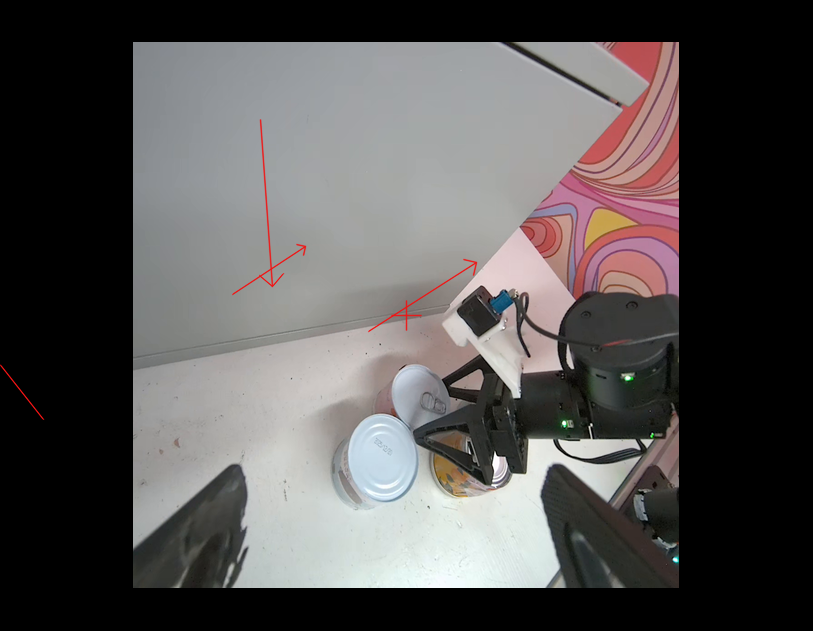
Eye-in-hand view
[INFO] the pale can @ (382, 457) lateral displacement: Left: 1.1 cm
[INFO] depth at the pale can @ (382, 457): 29.6 cm
